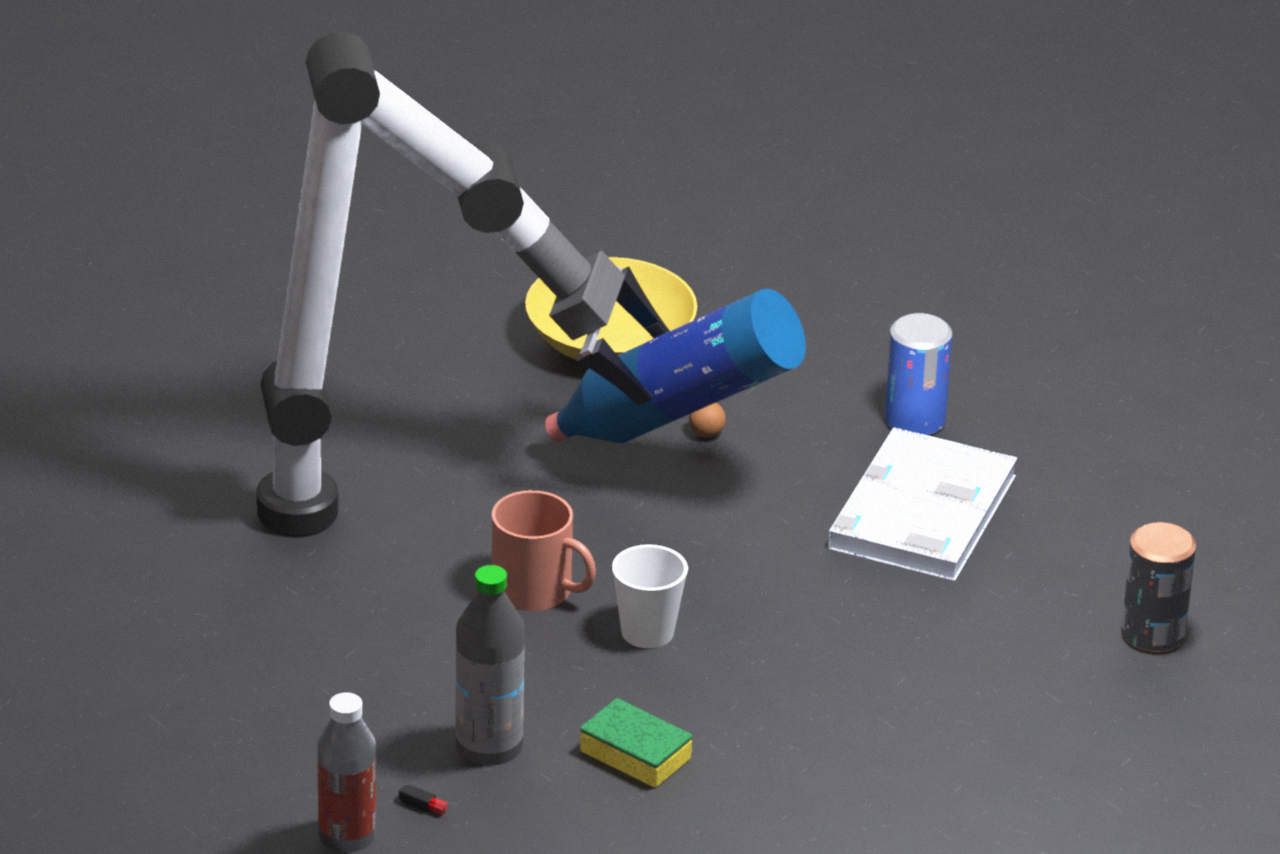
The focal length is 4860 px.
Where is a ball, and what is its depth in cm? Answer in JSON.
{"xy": [708, 421], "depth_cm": 522.1}
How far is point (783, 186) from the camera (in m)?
5.666
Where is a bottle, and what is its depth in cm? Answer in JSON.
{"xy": [688, 370], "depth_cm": 502.6}
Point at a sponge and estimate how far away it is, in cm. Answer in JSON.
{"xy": [635, 742], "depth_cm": 476.6}
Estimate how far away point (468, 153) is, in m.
4.915
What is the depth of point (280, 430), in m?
5.003
